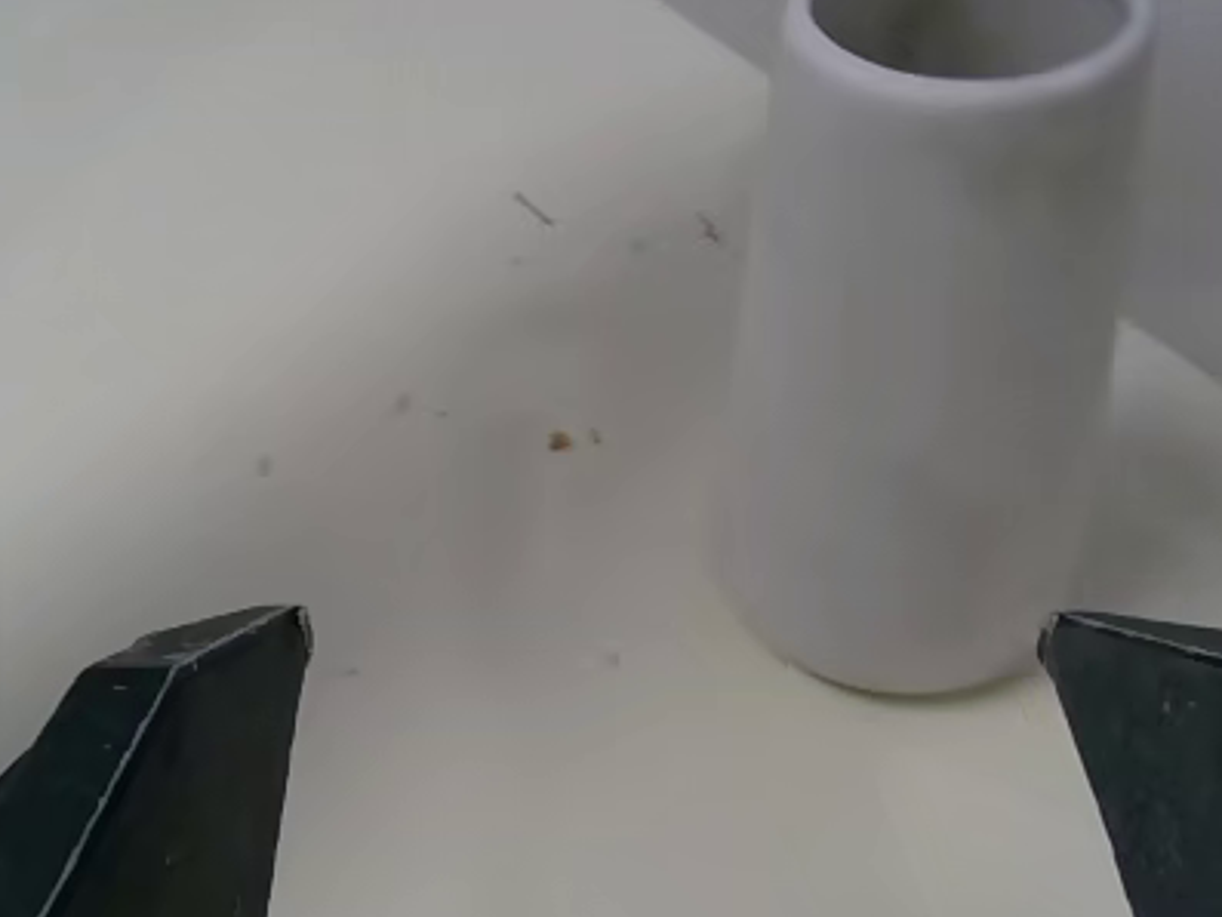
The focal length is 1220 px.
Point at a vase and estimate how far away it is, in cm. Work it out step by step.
Pixel: (928, 346)
Edge pixels: (746, 284), (1116, 333)
Apparent size = sqrt((1116 - 746)^2 + (333 - 284)^2) = 373 px
Physical size ≈ 7.0 cm
Distance = focal length * physical size / apparent size = 1220 * 7.0 / 373 = 22.9 cm
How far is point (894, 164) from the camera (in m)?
0.19
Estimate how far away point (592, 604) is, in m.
0.30
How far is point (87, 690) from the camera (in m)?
0.07
